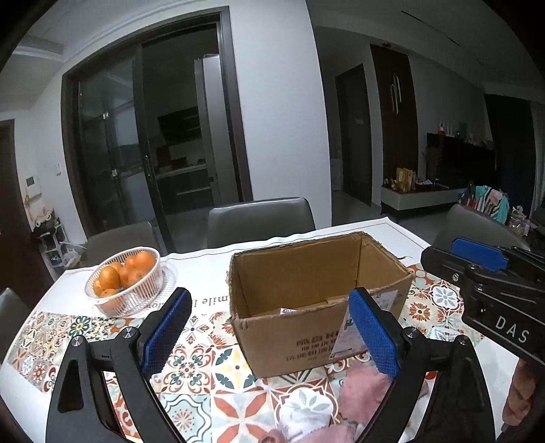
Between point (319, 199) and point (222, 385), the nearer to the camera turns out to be point (222, 385).
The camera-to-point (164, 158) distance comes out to 3.13 meters.
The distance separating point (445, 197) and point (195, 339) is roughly 3.08 meters.
